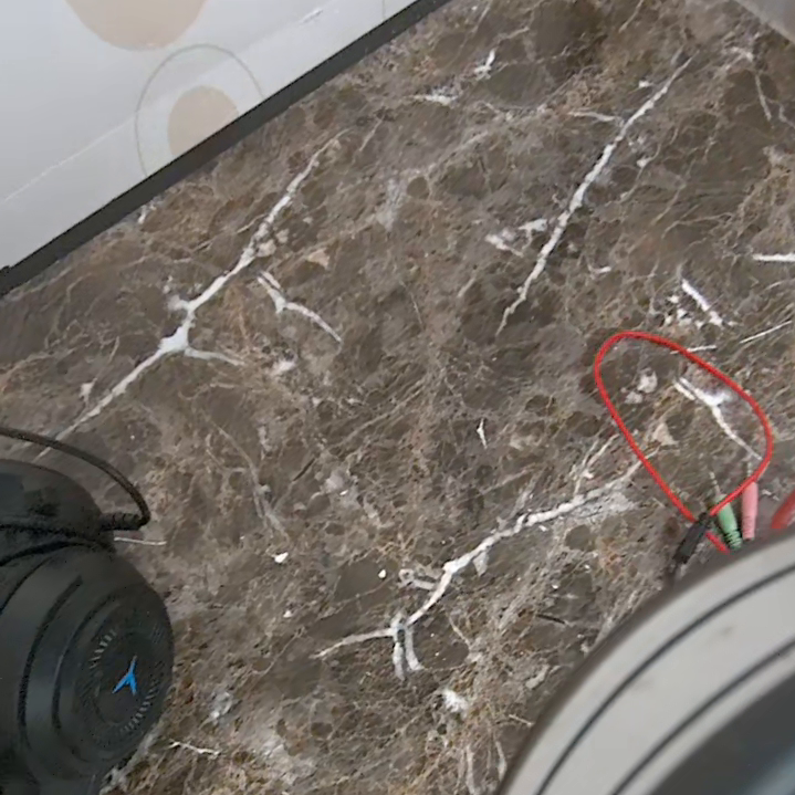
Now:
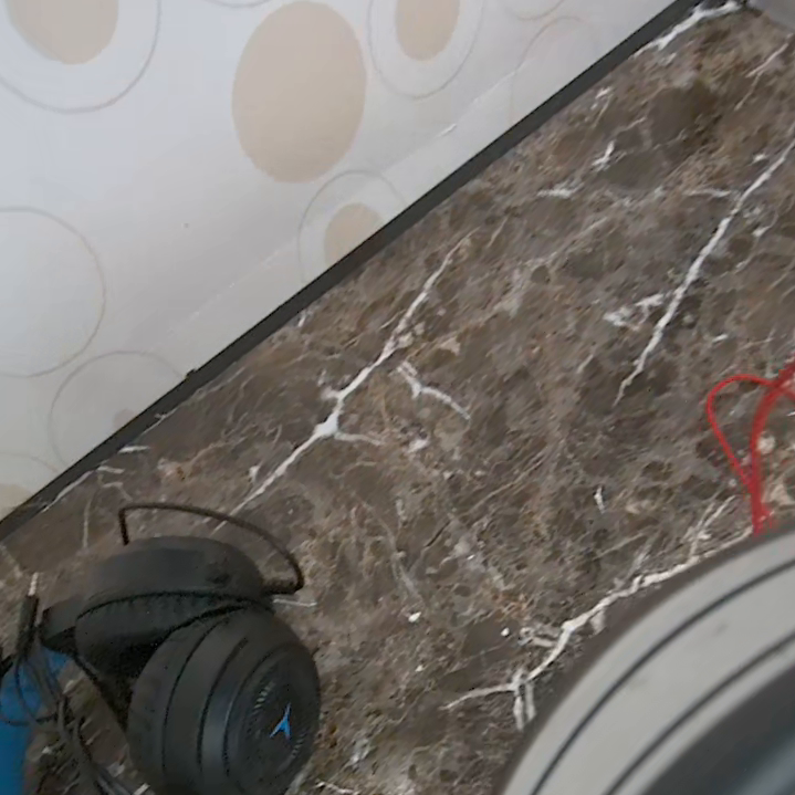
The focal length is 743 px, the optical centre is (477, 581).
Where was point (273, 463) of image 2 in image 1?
[110, 381]
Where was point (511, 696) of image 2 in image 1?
[389, 641]
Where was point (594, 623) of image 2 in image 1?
[478, 565]
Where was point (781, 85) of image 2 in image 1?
[664, 11]
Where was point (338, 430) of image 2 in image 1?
[189, 346]
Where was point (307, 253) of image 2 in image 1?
[148, 140]
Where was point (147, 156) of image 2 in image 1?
out of view
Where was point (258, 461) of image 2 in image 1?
[91, 377]
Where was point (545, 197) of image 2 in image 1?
[422, 102]
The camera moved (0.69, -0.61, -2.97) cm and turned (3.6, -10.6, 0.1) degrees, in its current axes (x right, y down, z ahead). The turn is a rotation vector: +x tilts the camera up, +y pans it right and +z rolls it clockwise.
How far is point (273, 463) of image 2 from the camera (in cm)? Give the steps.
Same point in image 1: (110, 381)
Lens distortion: small, but non-square pixels can throw off triangulation
Depth by eye ≈ 50.8 cm
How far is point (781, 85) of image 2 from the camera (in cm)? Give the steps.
Same point in image 1: (664, 11)
Lens distortion: small, but non-square pixels can throw off triangulation
Depth by eye ≈ 58.9 cm
